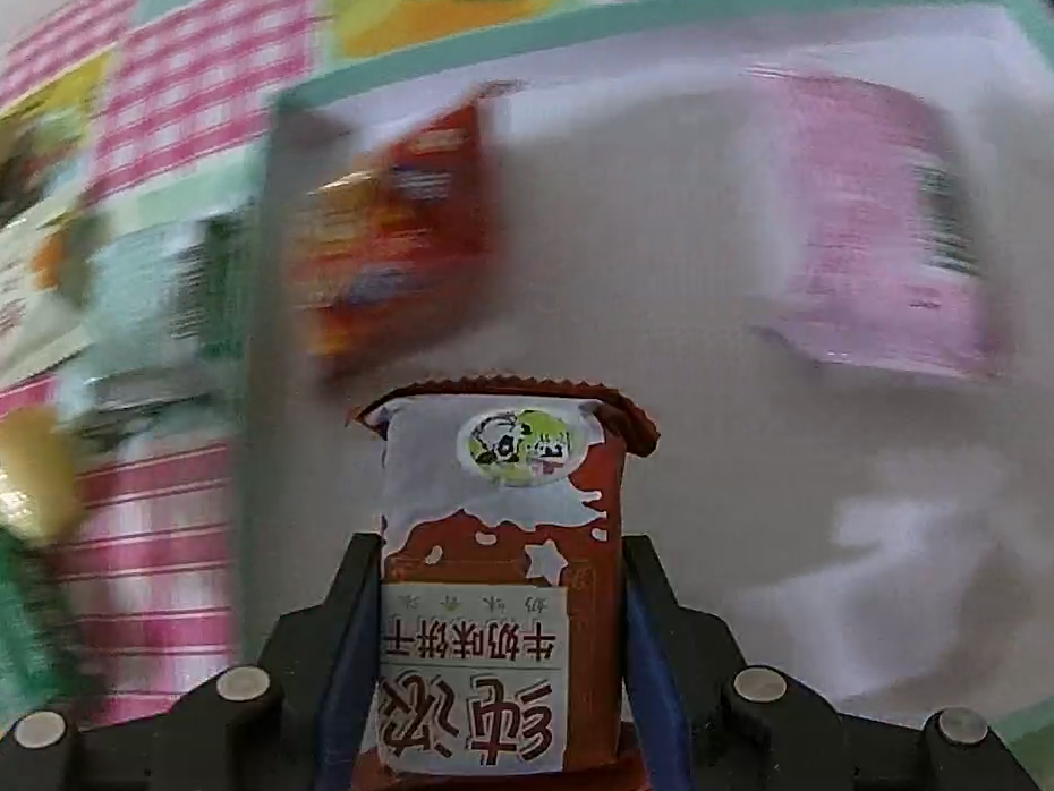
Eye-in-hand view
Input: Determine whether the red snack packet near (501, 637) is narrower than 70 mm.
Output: yep
